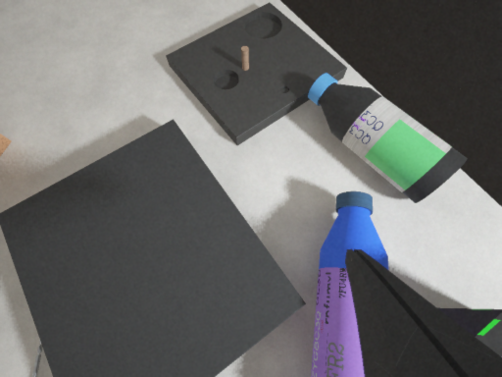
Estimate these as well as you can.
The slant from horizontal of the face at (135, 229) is 0 deg.
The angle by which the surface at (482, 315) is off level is 90 deg.
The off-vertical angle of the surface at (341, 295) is 57 deg.
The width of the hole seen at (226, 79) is 2.9 cm.
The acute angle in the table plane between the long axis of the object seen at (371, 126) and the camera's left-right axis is 49 deg.
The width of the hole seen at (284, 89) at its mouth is 1.0 cm.
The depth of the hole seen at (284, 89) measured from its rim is 0.3 cm.
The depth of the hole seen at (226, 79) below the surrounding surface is 0.9 cm.
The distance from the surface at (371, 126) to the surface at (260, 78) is 13.6 cm.
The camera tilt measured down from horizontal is 67 deg.
